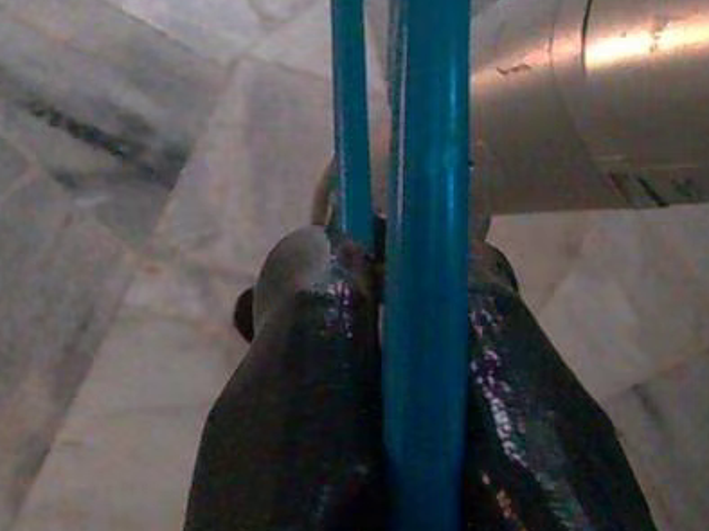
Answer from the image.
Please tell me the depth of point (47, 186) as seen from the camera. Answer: It's roughly 27.9 in from the lens.
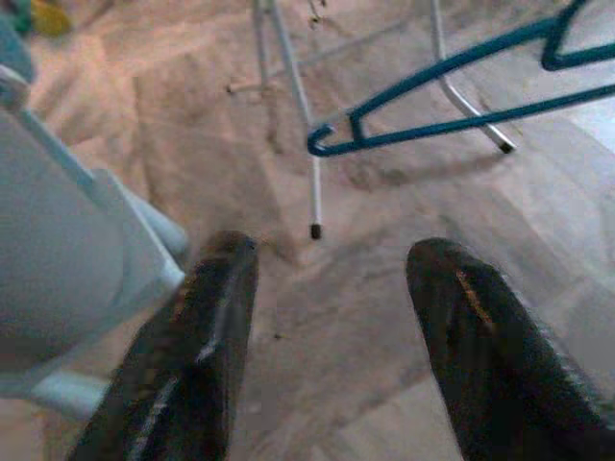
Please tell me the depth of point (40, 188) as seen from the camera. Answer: It's roughly 15.8 in from the lens.
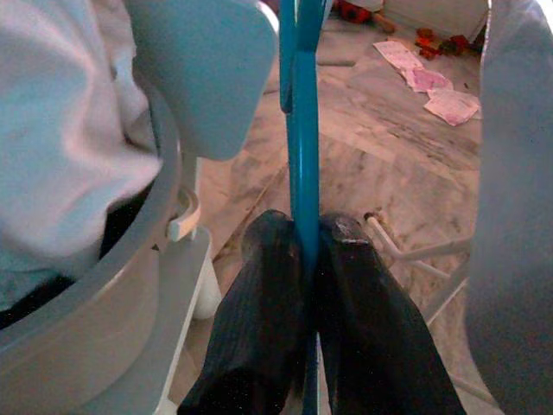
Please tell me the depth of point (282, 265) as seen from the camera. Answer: It's roughly 2.7 in from the lens.
